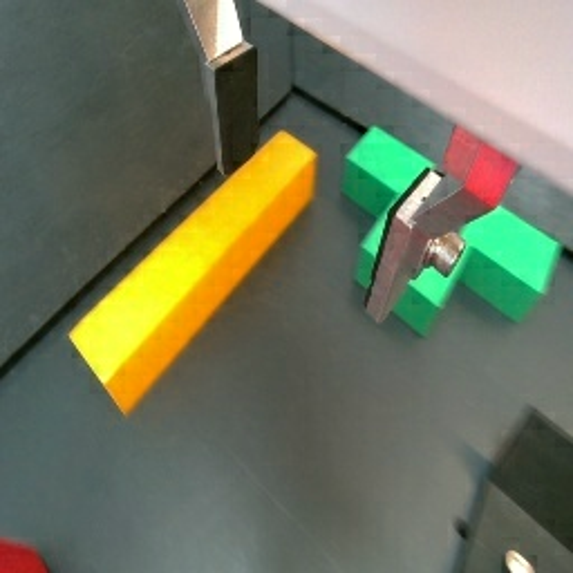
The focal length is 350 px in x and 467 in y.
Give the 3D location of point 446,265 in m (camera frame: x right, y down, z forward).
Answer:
(0.054, -0.006, 0.113)

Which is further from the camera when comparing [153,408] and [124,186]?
[124,186]

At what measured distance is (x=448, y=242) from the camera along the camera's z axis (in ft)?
0.368

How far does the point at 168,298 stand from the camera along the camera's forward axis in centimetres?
21.8

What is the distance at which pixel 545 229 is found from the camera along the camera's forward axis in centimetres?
29.2

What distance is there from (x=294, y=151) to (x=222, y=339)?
5.00 inches

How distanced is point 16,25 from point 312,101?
25.7 cm

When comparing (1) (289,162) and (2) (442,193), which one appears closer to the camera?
(2) (442,193)

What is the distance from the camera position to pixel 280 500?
0.661 feet

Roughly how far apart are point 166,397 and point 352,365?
0.125 m

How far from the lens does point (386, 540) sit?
19.3cm

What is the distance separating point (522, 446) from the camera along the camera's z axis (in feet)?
0.632

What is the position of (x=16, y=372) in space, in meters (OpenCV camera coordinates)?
(-0.176, 0.042, 0.233)

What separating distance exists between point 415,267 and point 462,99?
65mm

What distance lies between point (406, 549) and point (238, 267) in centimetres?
17.0

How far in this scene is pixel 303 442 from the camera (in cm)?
21.7

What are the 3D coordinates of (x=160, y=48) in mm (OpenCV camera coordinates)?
(-98, -148, 285)

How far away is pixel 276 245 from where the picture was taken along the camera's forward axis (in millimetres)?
287

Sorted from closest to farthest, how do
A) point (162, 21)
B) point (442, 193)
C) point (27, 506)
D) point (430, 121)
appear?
1. point (442, 193)
2. point (27, 506)
3. point (162, 21)
4. point (430, 121)

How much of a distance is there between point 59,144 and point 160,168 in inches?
2.82

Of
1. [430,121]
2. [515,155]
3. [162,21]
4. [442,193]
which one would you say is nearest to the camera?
[515,155]

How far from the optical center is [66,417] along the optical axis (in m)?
0.220

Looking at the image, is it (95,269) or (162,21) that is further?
(162,21)
